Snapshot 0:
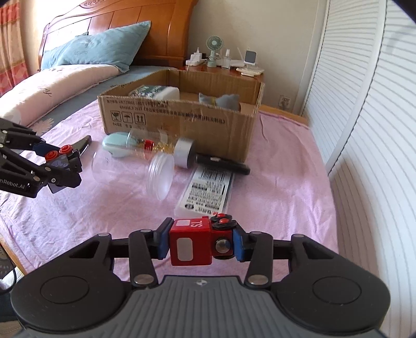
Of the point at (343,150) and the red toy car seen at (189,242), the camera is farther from the point at (343,150).
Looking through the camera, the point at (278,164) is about twenty-eight centimetres away.
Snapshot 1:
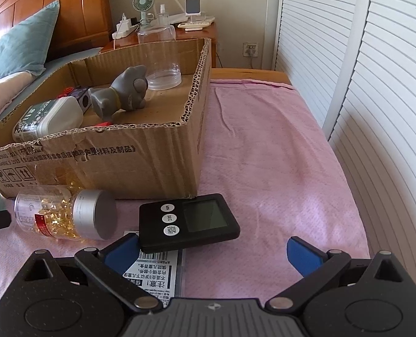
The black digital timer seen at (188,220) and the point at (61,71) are thirty-four centimetres apart.
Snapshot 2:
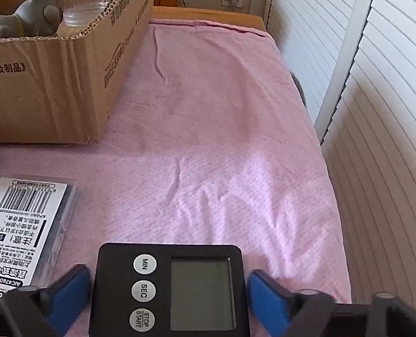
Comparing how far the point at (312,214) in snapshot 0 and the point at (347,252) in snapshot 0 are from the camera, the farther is the point at (347,252) in snapshot 0.
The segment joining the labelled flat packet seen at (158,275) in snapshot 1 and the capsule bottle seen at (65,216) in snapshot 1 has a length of eight centimetres.
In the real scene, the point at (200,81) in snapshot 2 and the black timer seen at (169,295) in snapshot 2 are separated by twenty centimetres, point to point.
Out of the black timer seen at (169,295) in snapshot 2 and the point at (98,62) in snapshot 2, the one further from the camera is the point at (98,62) in snapshot 2.
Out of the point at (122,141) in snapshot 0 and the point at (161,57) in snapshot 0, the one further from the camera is the point at (161,57) in snapshot 0.
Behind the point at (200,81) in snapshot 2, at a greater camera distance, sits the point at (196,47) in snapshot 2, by four centimetres.
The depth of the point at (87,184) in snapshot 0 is twenty-three centimetres.
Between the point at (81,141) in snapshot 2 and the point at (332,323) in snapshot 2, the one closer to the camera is the point at (332,323) in snapshot 2.
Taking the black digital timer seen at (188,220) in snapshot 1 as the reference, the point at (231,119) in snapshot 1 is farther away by twelve centimetres.
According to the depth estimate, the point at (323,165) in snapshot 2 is twenty-three centimetres from the camera.
